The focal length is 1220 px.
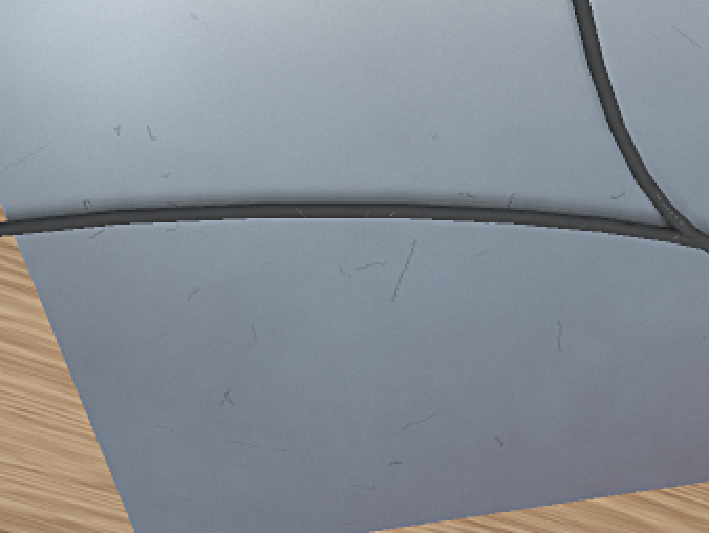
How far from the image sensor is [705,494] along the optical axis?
425 millimetres

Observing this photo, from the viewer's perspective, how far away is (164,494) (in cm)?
40.9

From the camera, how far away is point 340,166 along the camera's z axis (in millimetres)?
336

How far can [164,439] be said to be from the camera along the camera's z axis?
1.292 feet

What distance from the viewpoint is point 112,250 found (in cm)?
34.8

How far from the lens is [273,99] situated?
0.322 m

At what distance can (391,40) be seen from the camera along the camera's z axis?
0.314 metres

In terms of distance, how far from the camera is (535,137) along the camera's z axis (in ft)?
1.100
